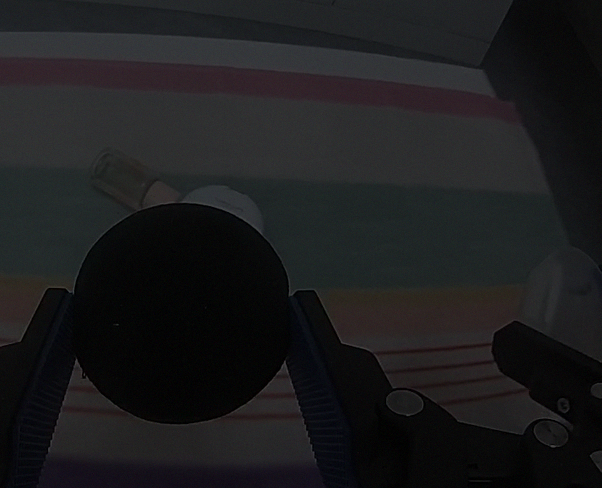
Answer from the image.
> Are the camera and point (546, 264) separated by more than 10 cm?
Yes.
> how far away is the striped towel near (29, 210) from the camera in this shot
30.6 cm from the camera.
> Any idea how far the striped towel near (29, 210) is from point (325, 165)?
approx 21.5 cm
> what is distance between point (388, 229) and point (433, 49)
Estimated: 103.5 cm.
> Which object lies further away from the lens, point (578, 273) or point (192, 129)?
Point (192, 129).
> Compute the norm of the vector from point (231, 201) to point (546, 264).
I'd say 20.5 cm.
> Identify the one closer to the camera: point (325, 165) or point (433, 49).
That's point (325, 165).
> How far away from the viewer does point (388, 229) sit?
It's roughly 37.2 cm from the lens.
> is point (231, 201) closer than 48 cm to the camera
Yes.
